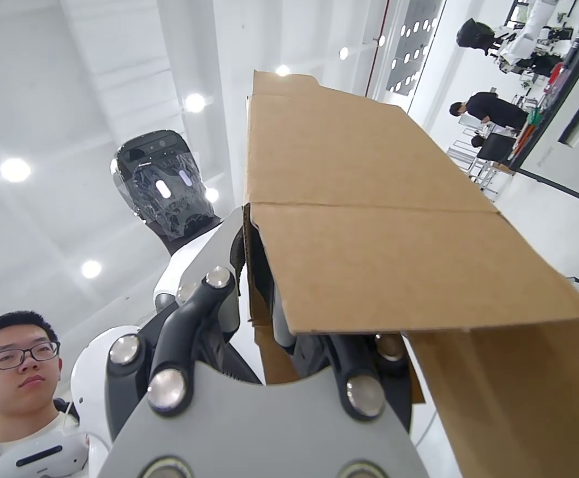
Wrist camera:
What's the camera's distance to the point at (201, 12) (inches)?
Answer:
about 144.0in
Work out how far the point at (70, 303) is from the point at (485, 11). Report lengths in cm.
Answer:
about 1049.5cm
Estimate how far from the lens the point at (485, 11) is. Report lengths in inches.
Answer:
about 203.7in
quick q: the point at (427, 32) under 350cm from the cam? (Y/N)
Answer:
N
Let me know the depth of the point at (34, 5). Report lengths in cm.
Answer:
about 238.2cm
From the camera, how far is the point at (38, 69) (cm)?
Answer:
about 273.2cm
